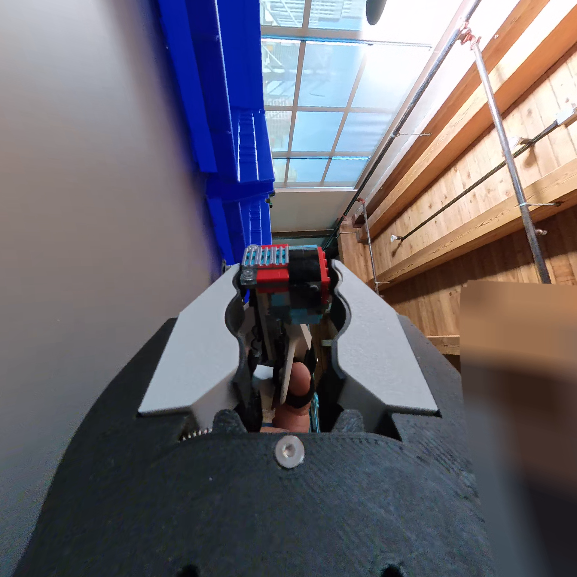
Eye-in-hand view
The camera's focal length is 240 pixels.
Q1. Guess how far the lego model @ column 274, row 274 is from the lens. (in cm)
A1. I'd estimate 12 cm.

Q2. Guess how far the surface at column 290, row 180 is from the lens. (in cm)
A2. I'd estimate 440 cm.

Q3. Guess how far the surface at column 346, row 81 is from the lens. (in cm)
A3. I'd estimate 275 cm.

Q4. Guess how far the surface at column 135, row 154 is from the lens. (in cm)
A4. I'd estimate 16 cm.

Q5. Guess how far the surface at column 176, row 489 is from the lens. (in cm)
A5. I'd estimate 5 cm.

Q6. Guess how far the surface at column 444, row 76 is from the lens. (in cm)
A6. I'd estimate 265 cm.

